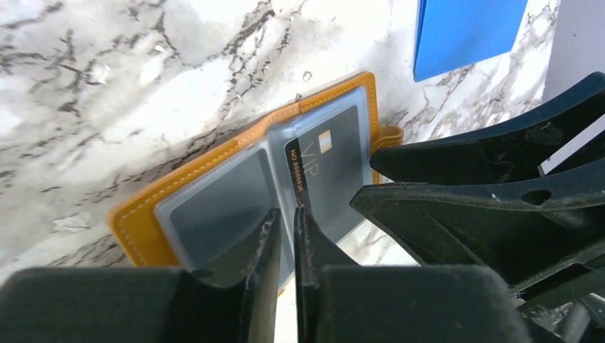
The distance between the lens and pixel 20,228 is 105 mm.
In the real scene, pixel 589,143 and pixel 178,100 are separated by 187 mm, point to point.
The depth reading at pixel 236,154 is 139 mm.
